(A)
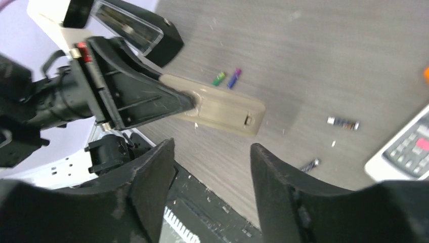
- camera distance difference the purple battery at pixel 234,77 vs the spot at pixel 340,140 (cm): 11.4
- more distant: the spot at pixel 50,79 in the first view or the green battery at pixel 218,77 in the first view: green battery at pixel 218,77 in the first view
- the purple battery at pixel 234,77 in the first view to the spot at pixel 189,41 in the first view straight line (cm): 18.2
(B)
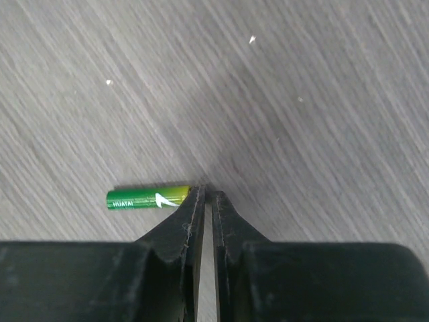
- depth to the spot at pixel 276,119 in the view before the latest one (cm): 39.4
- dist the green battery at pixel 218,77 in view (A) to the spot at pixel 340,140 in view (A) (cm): 25.9
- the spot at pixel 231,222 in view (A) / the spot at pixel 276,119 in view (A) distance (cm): 21.1
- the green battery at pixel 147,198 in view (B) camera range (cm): 14.9
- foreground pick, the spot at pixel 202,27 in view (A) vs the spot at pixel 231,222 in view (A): spot at pixel 231,222 in view (A)
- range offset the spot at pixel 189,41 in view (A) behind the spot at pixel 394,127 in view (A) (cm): 24.6
